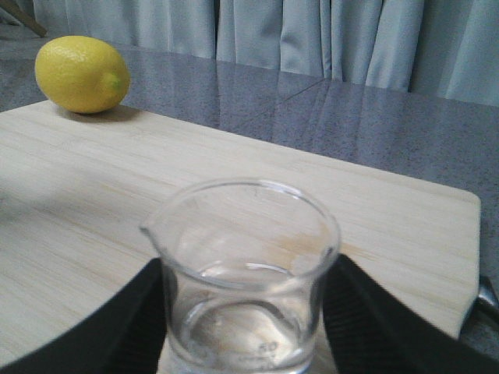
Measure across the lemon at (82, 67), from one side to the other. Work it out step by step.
Physical span ≈ 6.2 cm
Edge pixels: (82, 36), (82, 112)
Span in the image = 112 - 36 = 76 px
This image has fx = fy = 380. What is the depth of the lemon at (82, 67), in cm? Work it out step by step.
Depth = focal length · physical span / span in the image = 380 · 6.2 / 76 = 31.0 cm
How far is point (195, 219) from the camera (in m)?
0.139
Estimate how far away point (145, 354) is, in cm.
8.7
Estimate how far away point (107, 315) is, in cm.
8.0
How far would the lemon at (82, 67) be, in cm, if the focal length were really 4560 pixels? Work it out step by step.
Depth = focal length · physical span / span in the image = 4560 · 6.2 / 76 = 372.0 cm
